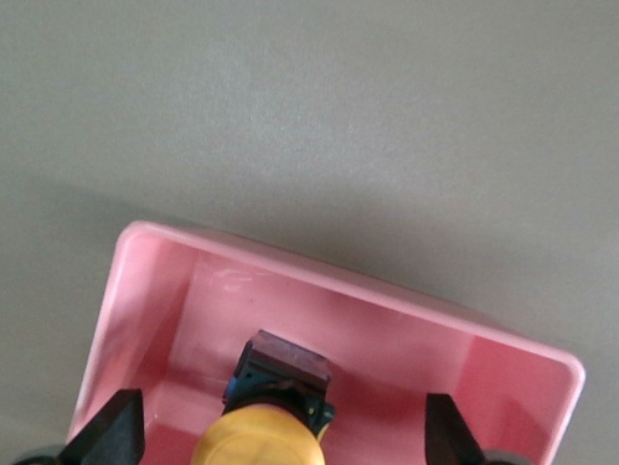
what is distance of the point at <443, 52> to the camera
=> 19.9cm
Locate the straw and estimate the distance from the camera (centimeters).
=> not in this picture
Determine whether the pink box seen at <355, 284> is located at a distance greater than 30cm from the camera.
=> no
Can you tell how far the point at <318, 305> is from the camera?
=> 21.0cm
